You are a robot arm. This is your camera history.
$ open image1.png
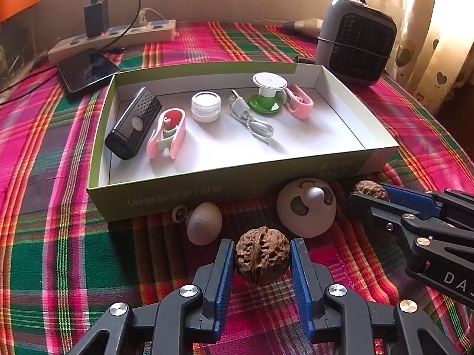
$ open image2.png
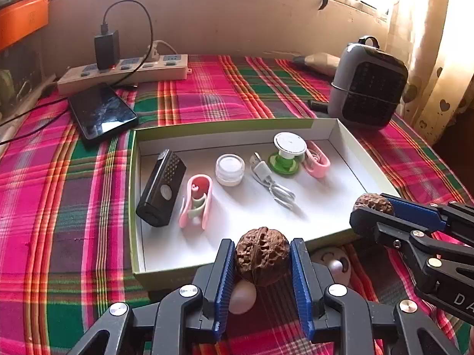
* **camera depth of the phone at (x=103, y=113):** 25.2 cm.
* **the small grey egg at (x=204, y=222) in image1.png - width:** 2.0 cm.
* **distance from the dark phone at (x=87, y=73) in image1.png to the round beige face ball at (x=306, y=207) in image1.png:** 31.3 cm.
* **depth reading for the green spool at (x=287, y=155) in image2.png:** 23.6 cm.
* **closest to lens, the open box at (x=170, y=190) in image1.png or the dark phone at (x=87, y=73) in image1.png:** The open box.
